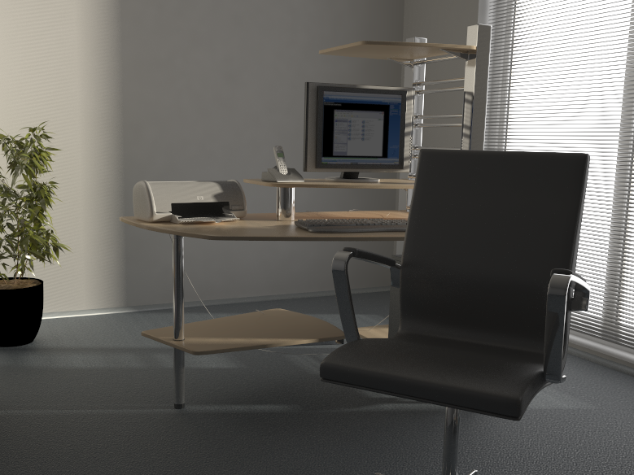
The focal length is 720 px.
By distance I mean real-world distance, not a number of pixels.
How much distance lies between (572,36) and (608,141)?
2.09 ft

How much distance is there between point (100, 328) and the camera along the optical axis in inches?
159

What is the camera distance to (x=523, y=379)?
5.27 feet

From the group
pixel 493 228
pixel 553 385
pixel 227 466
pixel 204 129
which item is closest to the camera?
pixel 493 228

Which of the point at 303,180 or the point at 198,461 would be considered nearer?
the point at 198,461

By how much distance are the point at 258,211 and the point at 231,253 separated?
1.08 ft

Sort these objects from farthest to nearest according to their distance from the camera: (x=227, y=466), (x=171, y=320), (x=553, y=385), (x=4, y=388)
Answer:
(x=171, y=320) > (x=553, y=385) > (x=4, y=388) > (x=227, y=466)

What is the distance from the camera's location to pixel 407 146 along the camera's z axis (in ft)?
10.8

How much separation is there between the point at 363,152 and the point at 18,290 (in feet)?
6.02

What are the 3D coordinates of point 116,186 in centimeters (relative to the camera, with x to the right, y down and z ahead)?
(-120, -30, 432)

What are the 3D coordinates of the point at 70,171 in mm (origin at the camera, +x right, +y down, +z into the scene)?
(-1432, -385, 4190)

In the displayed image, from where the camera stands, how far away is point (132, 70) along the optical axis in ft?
14.0

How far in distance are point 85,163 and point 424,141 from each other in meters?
2.20

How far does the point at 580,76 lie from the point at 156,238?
2592 millimetres

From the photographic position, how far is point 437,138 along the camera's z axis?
477 cm

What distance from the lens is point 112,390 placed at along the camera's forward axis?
9.92 feet

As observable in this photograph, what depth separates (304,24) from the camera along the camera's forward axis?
187 inches

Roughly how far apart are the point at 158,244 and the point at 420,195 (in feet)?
8.72

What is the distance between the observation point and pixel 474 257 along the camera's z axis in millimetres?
2045

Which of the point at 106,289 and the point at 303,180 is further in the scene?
the point at 106,289

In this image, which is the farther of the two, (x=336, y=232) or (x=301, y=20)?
(x=301, y=20)

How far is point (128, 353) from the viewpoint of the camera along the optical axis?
3564mm

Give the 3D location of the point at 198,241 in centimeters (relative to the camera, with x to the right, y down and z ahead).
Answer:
(-75, 2, 460)
